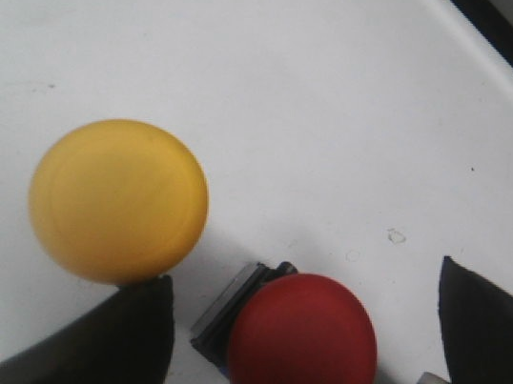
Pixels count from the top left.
Q1. Viewed from the camera, which direction does the red button @ (301, 356) move if it trades places with the yellow button @ (119, 190): left or right?
A1. left

Q2. Does nudging the yellow button @ (119, 190) on its right side, as the camera sees it, move it closer or farther, relative to the red button @ (301, 356)?
A2. farther

